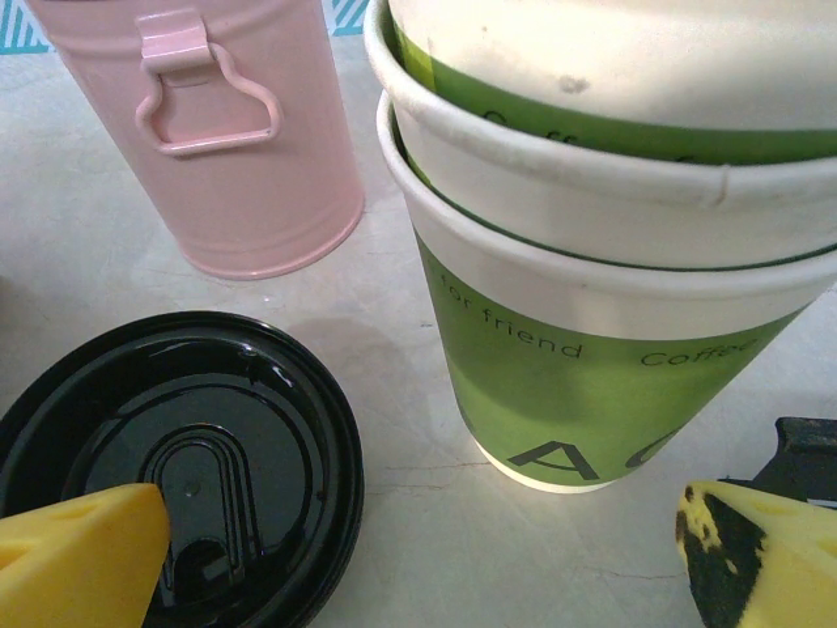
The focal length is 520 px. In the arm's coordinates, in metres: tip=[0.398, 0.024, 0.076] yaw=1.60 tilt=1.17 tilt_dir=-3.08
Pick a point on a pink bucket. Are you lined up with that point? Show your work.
Pink bucket: at (213, 94)
Going straight down, the gripper lands at: (437, 594)
Error right in the image ≈ -0.061 m
Error up in the image ≈ 0.121 m
Image right, in the arm's axes = (cos(yaw), sin(yaw)) = (cos(1.60), sin(1.60)) = (-0.029, 1.000)
Image up, in the arm's axes = (-sin(yaw), cos(yaw)) = (-1.000, -0.029)
Move = error right × image right + error up × image up = -0.061 × (-0.029, 1.000) + 0.121 × (-1.000, -0.029) = (-0.119, -0.065) m
Target = tip + move = (0.398, 0.024) + (-0.119, -0.065) = (0.279, -0.041) m
Distance to move = √((-0.119)² + (-0.065)²) = 0.136 m
Lined up (within 0.02 m)? 0.136 ≥ 0.02, so no
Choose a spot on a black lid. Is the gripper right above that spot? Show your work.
Black lid: at (207, 406)
Going straight down, the gripper lands at: (437, 594)
Error right in the image ≈ -0.065 m
Error up in the image ≈ 0.044 m
Image right, in the arm's axes = (cos(yaw), sin(yaw)) = (cos(1.60), sin(1.60)) = (-0.029, 1.000)
Image up, in the arm's axes = (-sin(yaw), cos(yaw)) = (-1.000, -0.029)
Move = error right × image right + error up × image up = -0.065 × (-0.029, 1.000) + 0.044 × (-1.000, -0.029) = (-0.042, -0.066) m
Target = tip + move = (0.398, 0.024) + (-0.042, -0.066) = (0.356, -0.042) m
Distance to move = √((-0.042)² + (-0.066)²) = 0.078 m
Lined up (within 0.02 m)? 0.078 ≥ 0.02, so no
